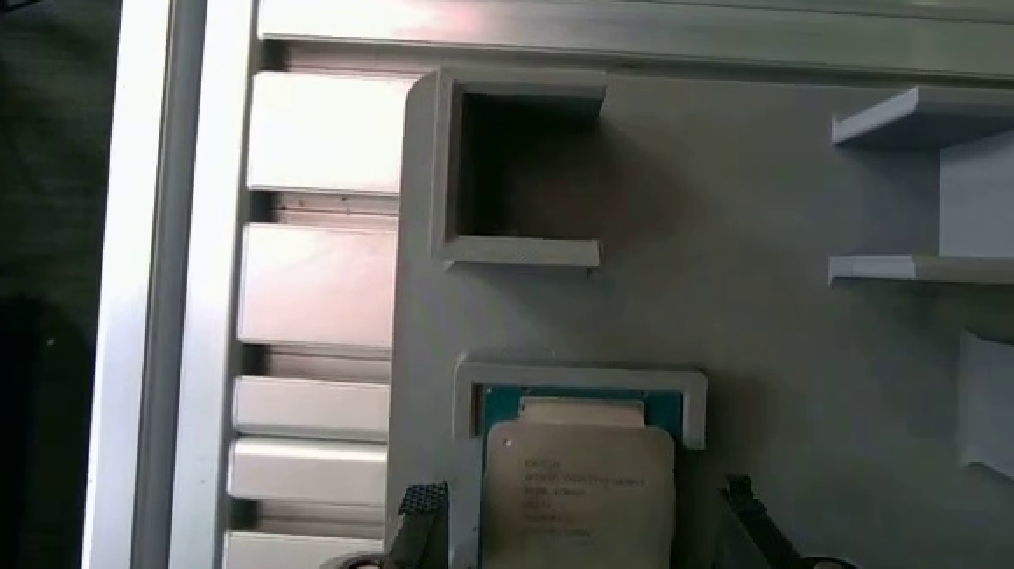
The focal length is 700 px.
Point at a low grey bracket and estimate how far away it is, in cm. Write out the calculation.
Position in the image: (1007, 202)
Edges: (956, 280), (958, 89)
Apparent size = sqrt((958 - 956)**2 + (280 - 89)**2) = 191 px
Real size ~ 3.8 cm
Depth = focal length * real size / apparent size = 700 * 3.8 / 191 = 13.9 cm
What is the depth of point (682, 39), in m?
0.182
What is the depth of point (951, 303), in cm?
17.2
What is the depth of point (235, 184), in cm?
18.1
